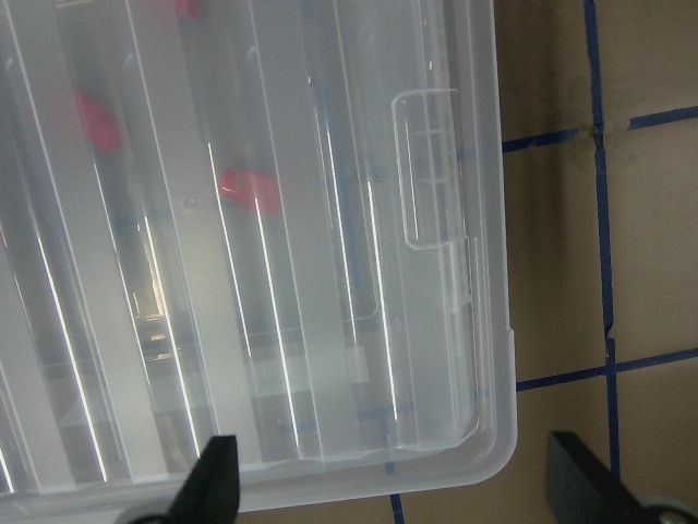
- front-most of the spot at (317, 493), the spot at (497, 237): spot at (497, 237)
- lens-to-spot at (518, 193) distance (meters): 0.46
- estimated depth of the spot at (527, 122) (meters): 0.45
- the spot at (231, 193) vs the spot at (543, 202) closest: spot at (231, 193)
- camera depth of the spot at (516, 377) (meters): 0.51
